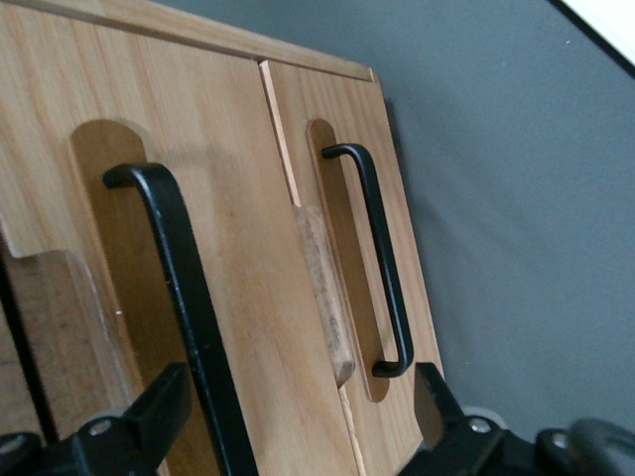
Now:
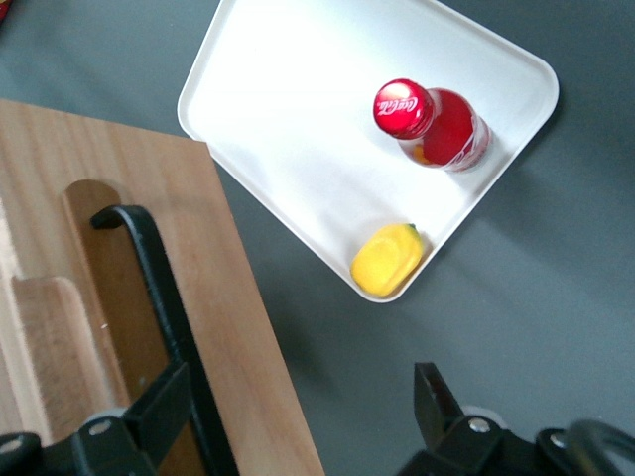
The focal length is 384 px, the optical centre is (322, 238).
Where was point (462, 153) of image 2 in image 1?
out of view
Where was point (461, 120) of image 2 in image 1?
out of view
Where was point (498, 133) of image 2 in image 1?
out of view
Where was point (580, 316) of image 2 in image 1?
out of view
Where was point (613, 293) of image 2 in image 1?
out of view
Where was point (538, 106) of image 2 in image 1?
out of view
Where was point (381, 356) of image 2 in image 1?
out of view
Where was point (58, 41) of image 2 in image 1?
out of view
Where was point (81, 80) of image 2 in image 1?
out of view
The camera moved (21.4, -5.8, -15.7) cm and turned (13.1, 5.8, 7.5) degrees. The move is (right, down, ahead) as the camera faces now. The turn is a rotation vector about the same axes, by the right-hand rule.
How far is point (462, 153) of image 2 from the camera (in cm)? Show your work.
In image 1: out of view, so can't triangulate
Depth ≈ 27.2 cm
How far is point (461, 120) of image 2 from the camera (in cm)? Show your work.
In image 1: out of view, so can't triangulate
Depth ≈ 24.4 cm
